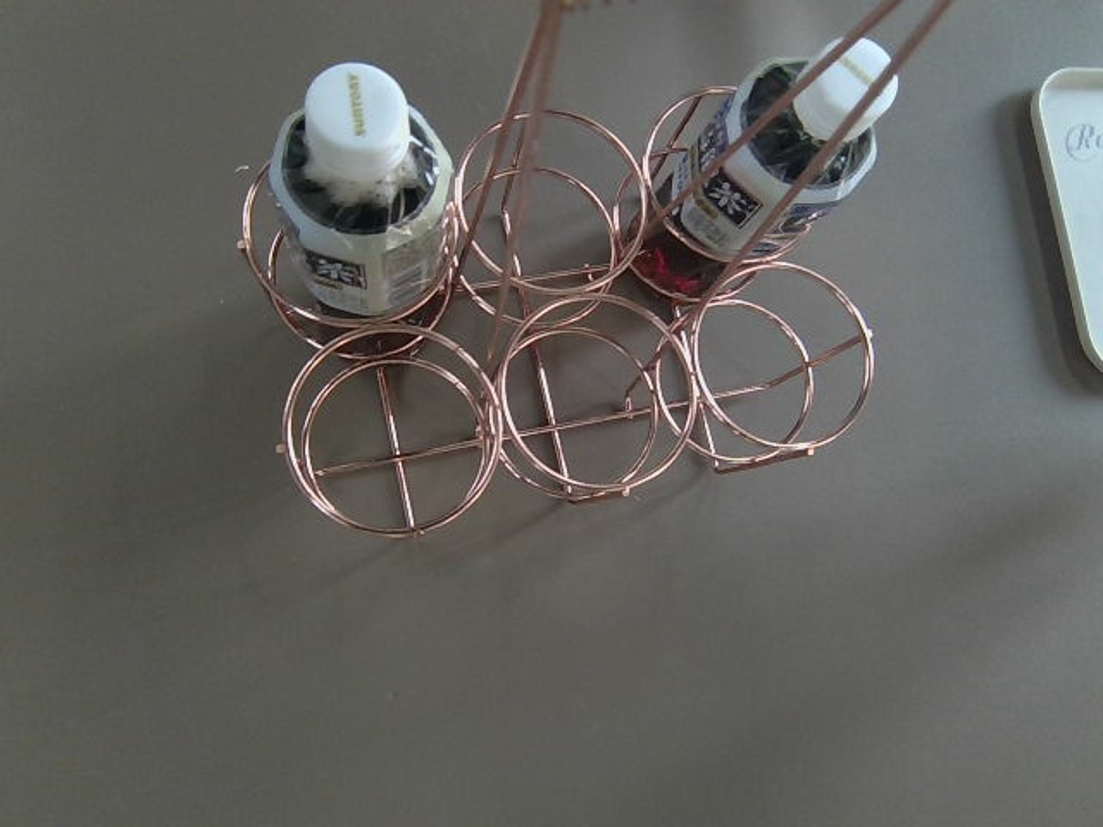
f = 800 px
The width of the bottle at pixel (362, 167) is 5.8 cm.
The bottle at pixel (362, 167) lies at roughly 24.3 cm from the camera.
